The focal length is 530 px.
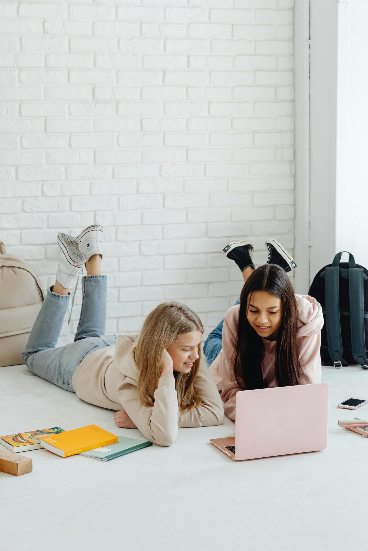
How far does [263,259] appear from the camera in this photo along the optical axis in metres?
3.18

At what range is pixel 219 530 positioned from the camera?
1206 mm

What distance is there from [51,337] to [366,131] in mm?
2013

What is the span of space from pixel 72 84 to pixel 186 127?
26.2 inches

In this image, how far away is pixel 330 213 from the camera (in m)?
2.96

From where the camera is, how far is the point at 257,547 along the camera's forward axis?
3.75ft

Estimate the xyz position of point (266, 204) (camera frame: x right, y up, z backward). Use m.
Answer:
(0.50, 0.43, -3.19)

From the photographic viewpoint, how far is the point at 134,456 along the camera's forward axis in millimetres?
1636

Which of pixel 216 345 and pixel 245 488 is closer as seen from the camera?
pixel 245 488

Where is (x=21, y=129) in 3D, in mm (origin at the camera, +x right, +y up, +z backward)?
(-878, 790, -2846)

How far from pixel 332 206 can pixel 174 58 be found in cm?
121

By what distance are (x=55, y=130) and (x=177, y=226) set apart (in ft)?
2.81

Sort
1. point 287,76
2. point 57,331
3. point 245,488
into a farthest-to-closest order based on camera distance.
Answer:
point 287,76 > point 57,331 > point 245,488

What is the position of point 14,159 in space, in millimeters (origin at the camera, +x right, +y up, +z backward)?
(-918, 628, -2855)

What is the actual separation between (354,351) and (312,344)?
2.82 ft

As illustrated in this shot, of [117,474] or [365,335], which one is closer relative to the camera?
[117,474]

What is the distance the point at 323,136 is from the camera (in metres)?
2.98

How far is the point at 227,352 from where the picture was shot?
1.97 metres

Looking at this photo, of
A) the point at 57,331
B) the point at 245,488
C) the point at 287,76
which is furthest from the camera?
the point at 287,76

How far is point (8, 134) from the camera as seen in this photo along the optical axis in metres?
2.83

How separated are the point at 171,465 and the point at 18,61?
2.27 meters

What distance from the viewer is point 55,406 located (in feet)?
6.90

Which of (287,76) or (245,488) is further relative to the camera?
(287,76)
